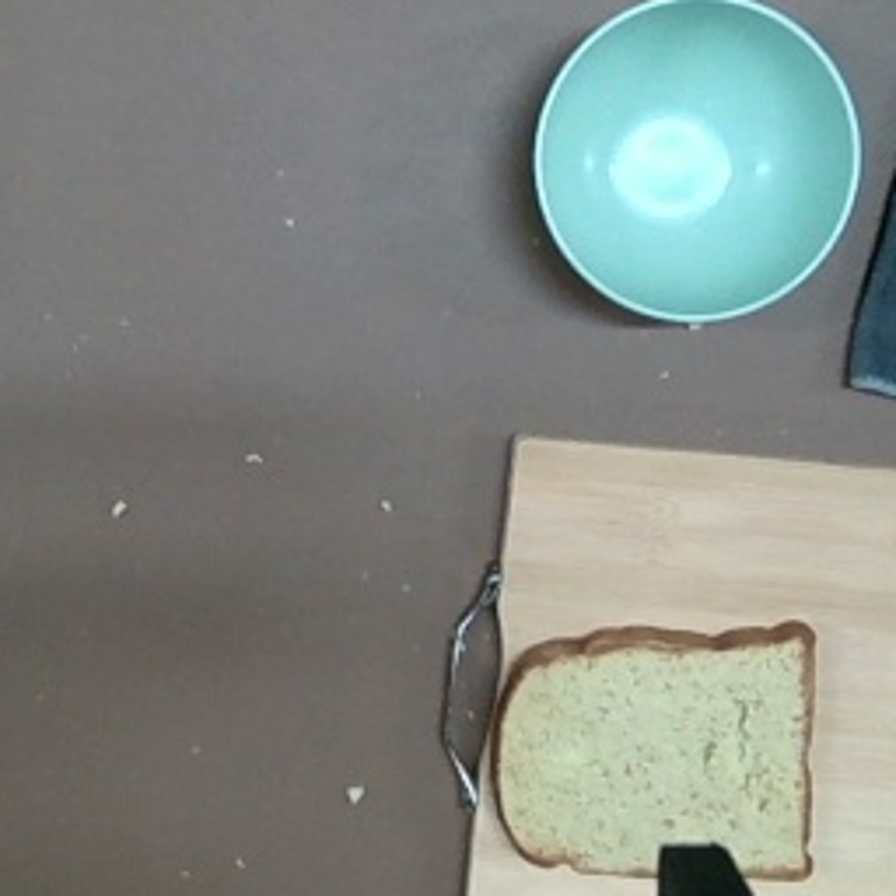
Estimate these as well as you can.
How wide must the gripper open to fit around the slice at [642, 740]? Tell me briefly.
14.2 centimeters wide.
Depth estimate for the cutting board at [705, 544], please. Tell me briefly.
60.7 centimeters, roughly.
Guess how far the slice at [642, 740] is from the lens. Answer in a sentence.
It's 61.5 centimeters away.
